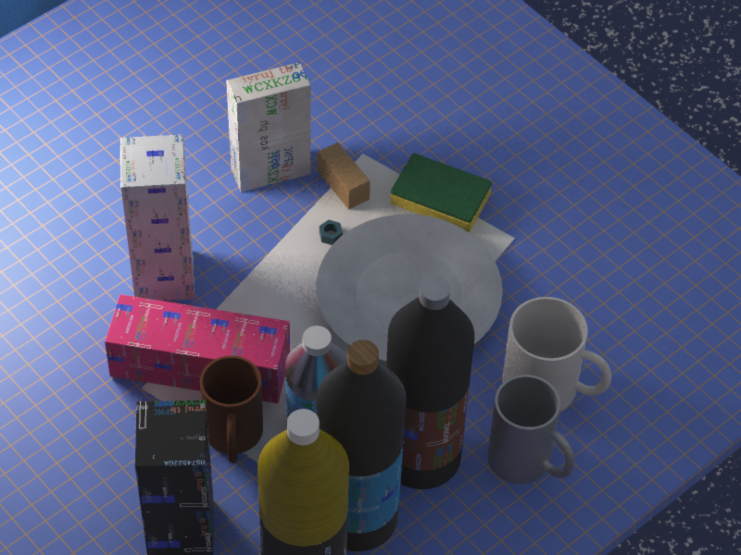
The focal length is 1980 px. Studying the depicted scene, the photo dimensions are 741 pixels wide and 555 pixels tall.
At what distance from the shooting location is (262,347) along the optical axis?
2.185 meters

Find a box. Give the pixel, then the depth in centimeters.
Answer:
(270, 126), 232.9 centimeters

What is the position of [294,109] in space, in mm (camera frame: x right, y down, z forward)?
(-89, -197, 2320)

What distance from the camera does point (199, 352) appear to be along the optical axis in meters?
2.179

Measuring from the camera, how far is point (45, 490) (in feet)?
7.060

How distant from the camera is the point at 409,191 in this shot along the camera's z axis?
2379mm

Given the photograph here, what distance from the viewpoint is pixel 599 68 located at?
254.3cm

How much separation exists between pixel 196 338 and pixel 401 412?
0.338m

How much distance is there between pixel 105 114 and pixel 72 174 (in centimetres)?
10.3

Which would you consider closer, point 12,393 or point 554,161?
point 12,393

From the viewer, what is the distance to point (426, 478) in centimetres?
214.6

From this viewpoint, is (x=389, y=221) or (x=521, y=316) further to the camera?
(x=389, y=221)

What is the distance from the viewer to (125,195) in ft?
7.043

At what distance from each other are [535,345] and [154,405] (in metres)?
0.491

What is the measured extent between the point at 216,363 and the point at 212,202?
314mm

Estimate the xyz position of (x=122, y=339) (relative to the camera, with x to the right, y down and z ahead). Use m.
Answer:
(-0.273, 0.068, 2.188)

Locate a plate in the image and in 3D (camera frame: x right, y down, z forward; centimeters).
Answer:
[395,271], at (3.0, -0.7, 233.4)

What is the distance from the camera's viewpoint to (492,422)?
2.134 metres
